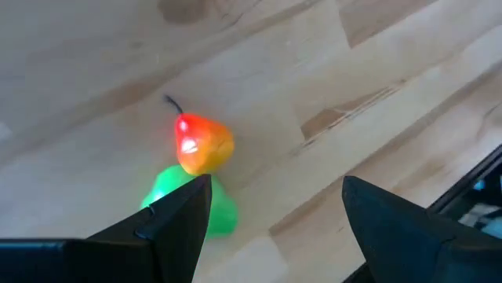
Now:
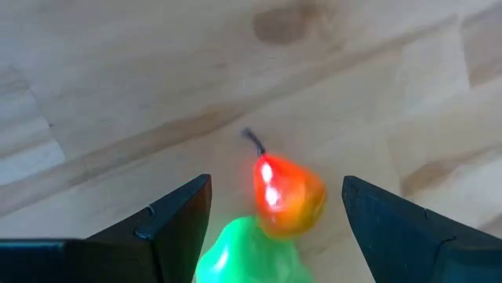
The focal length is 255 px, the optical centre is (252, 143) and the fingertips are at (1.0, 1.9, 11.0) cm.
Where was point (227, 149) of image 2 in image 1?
[152, 113]
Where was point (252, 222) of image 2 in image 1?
[179, 168]
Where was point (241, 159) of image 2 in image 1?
[164, 119]
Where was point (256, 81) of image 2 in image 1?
[169, 55]
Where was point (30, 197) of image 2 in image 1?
out of view
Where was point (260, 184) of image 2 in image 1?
[179, 136]
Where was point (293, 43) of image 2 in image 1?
[196, 22]
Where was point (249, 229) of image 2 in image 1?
[179, 175]
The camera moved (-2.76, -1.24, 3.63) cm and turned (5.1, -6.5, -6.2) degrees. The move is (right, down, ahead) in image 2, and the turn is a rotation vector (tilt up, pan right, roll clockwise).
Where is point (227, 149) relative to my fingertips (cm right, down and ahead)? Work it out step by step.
Match in image 1: (152, 113)
Lens distortion: small
Without the rotation = (152, 113) rotated by (-5.1, 6.5, 6.2) degrees = (187, 128)
Shift in x = 187 - 227 = -40 px
Pixels from centre = 187 - 252 = -65 px
Depth = (focal length × move right - pixels from centre × move ahead) / shift = (255 × (-2.76) - (-65) × 3.63) / (-40) = (-703.8 - (-235.95)) / (-40) = -467.85 / (-40) = 11.7 cm
Right of the camera = (x - centre x) × depth / focal length = (227 - 252) × 11.7 / 255 = -1.1 cm
Down from the camera = (y - centre y) × depth / focal length = (149 - 143) × 11.7 / 255 = 0.3 cm
Offset = (right, down, depth) - fingertips = (-1.1, 0.3, 11.7) - (1.0, 1.9, 11.0) = (-2.1, -1.6, 0.7) cm
Between the fingers? maybe
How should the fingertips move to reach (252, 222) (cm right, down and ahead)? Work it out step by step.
Match in image 1: (179, 168)
Lens distortion: small
Without the rotation = (179, 168) rotated by (-5.1, 6.5, 6.2) degrees = (205, 184)
Shift in x = 205 - 252 = -47 px
Pixels from centre = 205 - 252 = -47 px
Depth = (focal length × move right - pixels from centre × move ahead) / shift = (255 × (-2.76) - (-47) × 3.63) / (-47) = (-703.8 - (-170.61)) / (-47) = -533.19 / (-47) = 11.3 cm
Right of the camera = (x - centre x) × depth / focal length = (252 - 252) × 11.3 / 255 = 0.0 cm
Down from the camera = (y - centre y) × depth / focal length = (222 - 143) × 11.3 / 255 = 3.5 cm
Offset = (right, down, depth) - fingertips = (0.0, 3.5, 11.3) - (1.0, 1.9, 11.0) = (-1.0, 1.6, 0.3) cm
Between the fingers? maybe
